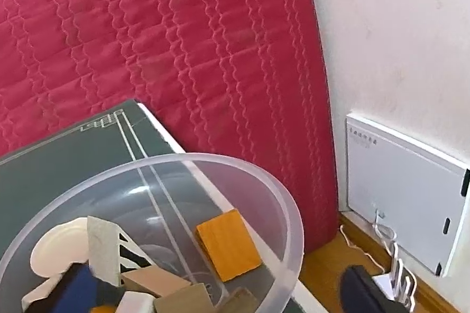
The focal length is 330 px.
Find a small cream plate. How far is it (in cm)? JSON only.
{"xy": [56, 248], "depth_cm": 23.2}
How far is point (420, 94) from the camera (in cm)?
58.5
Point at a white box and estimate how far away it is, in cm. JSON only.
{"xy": [405, 198], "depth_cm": 72.6}
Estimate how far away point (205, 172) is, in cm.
28.5
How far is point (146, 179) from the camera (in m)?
0.298
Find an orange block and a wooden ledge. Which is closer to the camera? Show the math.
Orange block: at (228, 248), depth ≈ 20.7 cm
Wooden ledge: at (442, 309), depth ≈ 68.7 cm
Comparison: 20.7 < 68.7
Answer: orange block
